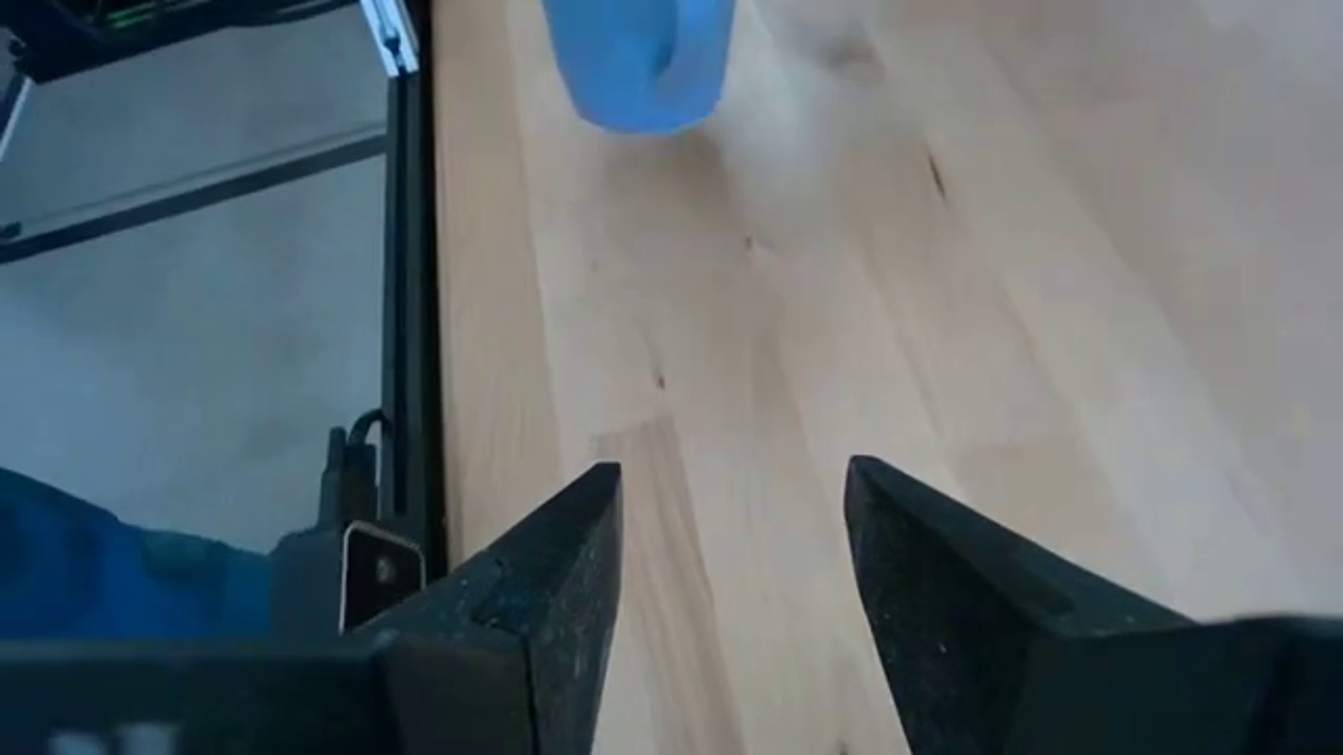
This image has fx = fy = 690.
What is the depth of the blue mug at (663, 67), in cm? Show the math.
Real span ≈ 6.5 cm
Endpoints: (561, 67), (725, 67)
Span in pixels = 725 - 561 = 164 px
Depth = focal length * real span / span in pixels = 690 * 6.5 / 164 = 27.3 cm
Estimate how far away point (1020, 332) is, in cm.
26.2
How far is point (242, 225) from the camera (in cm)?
160.8
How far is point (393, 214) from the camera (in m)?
0.35
